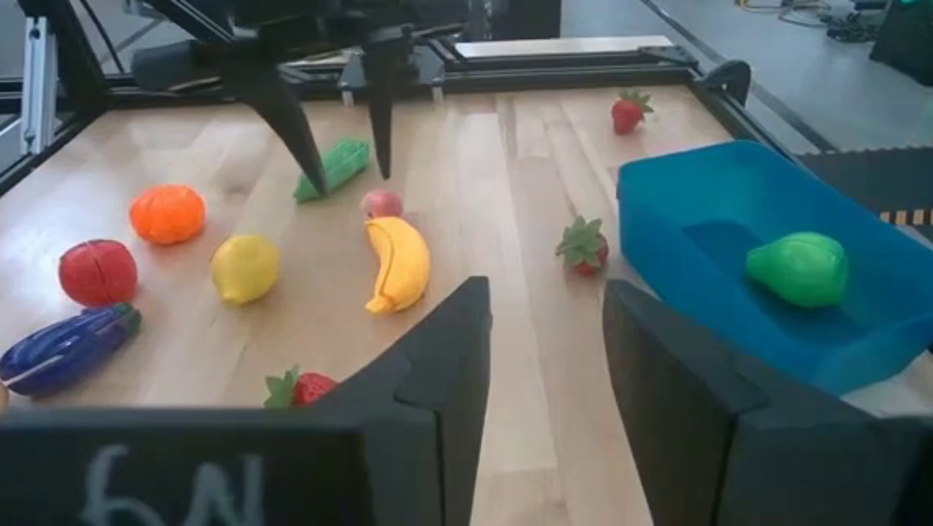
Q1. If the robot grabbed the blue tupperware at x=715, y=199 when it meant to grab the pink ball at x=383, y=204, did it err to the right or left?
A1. Right.

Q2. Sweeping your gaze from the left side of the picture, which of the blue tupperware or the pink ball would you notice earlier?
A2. The pink ball.

